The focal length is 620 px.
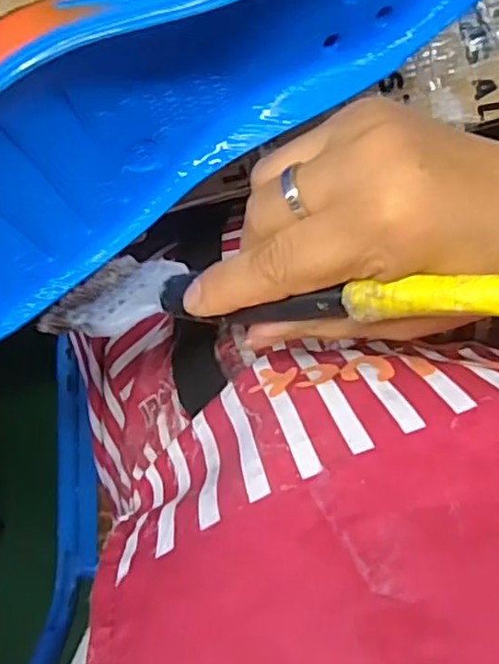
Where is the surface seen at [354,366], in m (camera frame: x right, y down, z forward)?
(0.038, 0.011, 0.230)

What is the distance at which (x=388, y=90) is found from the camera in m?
0.32

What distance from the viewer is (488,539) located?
158mm

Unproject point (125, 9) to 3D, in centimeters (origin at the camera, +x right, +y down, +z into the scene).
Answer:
(-3.7, -9.9, 17.9)

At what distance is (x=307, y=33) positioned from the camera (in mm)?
229

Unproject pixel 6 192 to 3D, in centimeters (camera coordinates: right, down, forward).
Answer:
(-8.9, -5.2, 22.2)

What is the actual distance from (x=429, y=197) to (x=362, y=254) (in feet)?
0.08

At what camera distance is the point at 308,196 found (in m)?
0.18

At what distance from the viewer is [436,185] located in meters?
0.17

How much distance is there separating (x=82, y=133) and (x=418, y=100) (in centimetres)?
18.3

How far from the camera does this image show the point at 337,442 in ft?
0.64

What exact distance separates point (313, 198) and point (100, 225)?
10.9cm

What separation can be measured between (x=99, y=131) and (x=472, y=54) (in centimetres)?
20.2

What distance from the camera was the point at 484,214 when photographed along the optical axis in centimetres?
17.3

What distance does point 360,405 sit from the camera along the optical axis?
207mm

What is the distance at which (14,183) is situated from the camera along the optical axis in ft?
0.73
